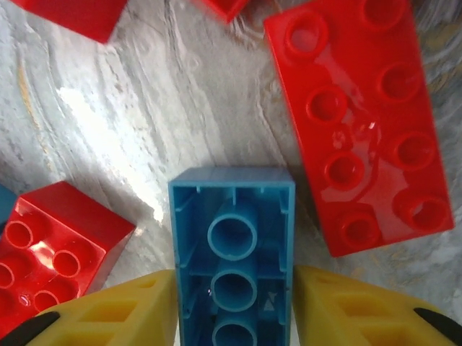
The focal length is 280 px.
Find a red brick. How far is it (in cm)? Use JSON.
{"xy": [361, 122], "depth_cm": 6.8}
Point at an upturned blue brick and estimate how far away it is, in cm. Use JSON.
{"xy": [232, 216], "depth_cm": 7.4}
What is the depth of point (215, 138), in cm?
9.2
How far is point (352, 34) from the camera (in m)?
0.06
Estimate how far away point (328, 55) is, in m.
0.07
